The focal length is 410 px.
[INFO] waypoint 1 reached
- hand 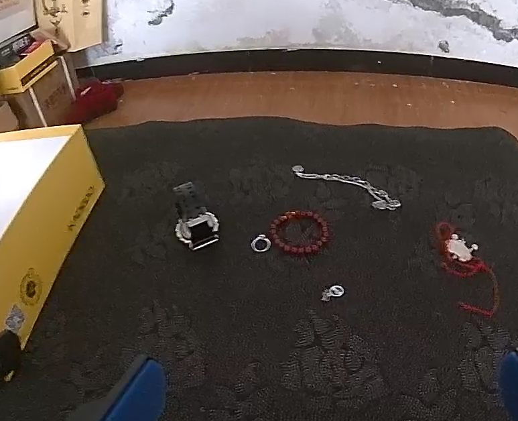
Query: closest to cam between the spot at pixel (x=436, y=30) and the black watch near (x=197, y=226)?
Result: black watch near (x=197, y=226)
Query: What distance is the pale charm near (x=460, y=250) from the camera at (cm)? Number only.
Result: 41.2
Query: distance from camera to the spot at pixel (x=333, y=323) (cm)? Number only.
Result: 37.8
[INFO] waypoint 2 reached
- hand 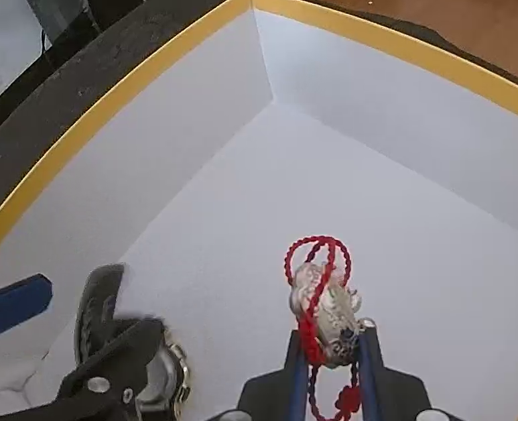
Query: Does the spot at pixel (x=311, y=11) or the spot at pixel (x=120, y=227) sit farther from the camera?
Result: spot at pixel (x=120, y=227)
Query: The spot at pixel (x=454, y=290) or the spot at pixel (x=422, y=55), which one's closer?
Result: spot at pixel (x=422, y=55)
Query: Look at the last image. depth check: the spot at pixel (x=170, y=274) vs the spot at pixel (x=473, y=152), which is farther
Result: spot at pixel (x=170, y=274)
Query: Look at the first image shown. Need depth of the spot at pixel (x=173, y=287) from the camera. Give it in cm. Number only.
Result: 43.2
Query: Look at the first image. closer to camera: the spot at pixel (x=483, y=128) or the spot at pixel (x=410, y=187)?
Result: spot at pixel (x=410, y=187)
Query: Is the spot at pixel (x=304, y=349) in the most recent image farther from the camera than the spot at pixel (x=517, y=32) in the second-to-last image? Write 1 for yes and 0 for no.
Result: 0
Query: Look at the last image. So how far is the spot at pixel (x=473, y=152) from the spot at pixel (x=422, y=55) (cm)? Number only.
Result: 6.4
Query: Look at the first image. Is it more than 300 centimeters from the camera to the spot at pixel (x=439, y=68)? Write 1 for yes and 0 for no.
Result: 0
